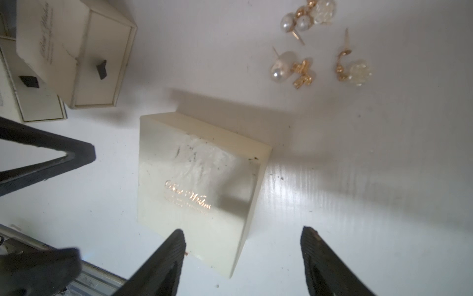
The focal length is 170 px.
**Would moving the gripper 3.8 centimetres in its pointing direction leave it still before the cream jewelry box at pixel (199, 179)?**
Nope.

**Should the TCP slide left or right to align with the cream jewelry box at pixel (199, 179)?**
left

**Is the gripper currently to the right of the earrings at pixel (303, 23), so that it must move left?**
Nope.

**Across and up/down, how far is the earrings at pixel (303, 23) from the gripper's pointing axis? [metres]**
0.039 right, 0.105 up

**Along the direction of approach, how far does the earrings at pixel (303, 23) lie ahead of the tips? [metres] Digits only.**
0.058

